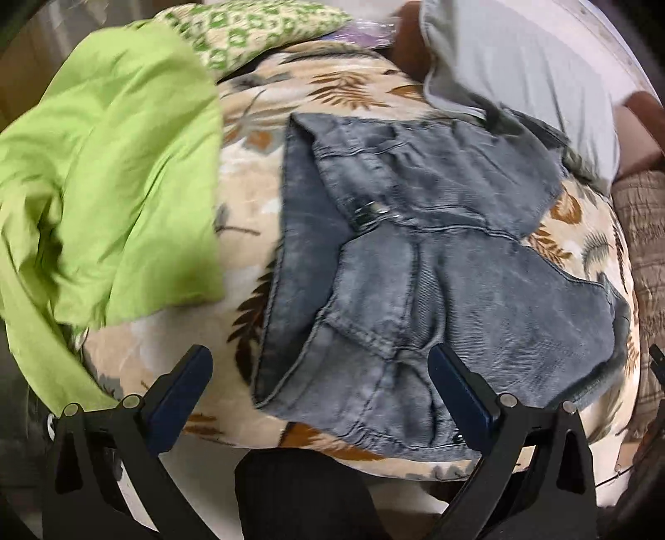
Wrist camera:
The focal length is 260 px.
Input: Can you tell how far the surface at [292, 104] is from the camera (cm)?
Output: 32.8 centimetres, roughly.
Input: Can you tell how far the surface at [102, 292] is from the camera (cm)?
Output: 16.9 centimetres, roughly.
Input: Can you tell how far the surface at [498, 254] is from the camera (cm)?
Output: 22.0 centimetres, roughly.
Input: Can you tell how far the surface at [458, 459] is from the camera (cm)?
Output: 15.7 centimetres, roughly.
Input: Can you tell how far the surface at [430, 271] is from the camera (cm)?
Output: 20.2 centimetres, roughly.
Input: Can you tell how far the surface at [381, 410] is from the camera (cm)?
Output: 16.5 centimetres, roughly.
